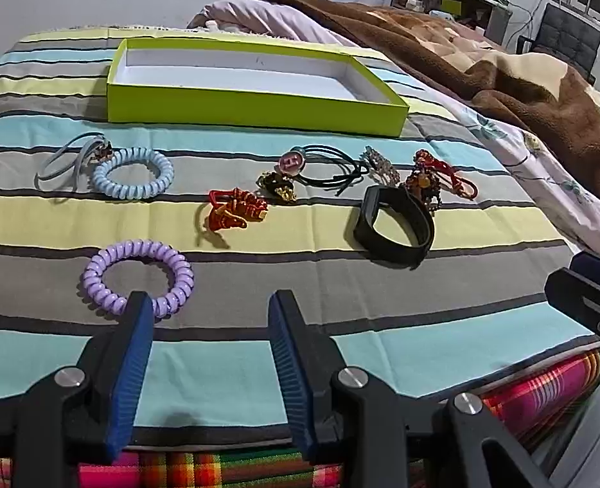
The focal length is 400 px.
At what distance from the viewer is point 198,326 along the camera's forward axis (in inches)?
6.88

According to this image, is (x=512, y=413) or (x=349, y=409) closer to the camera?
(x=349, y=409)

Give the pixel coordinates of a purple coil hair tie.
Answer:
(139, 277)

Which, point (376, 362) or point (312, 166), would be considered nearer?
point (376, 362)

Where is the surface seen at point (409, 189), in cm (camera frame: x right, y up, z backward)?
(8.6, 3.9, -29.6)

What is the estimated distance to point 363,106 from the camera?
342mm

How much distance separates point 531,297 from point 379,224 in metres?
0.129

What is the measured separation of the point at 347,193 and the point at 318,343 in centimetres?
20.1

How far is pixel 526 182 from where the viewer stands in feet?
1.871

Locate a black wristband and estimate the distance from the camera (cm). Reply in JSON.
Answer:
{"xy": [395, 225], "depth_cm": 27.3}

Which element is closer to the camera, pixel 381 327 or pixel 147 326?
pixel 147 326

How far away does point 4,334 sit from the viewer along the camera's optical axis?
13.8 centimetres

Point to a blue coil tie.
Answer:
[132, 172]

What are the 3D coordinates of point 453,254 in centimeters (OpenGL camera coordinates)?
(10.9, -0.9, -26.5)

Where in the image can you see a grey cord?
(66, 162)

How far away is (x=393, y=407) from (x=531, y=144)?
0.671 m

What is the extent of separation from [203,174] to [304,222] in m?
0.077

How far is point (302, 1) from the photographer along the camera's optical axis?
30.72 inches

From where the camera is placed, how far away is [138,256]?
0.639 feet

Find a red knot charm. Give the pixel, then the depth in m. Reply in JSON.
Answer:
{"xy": [237, 209], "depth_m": 0.240}

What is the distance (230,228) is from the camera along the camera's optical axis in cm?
23.1

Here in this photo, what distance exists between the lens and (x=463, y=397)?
0.265 feet

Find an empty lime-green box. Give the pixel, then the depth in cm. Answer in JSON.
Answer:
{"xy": [252, 108], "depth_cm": 31.2}
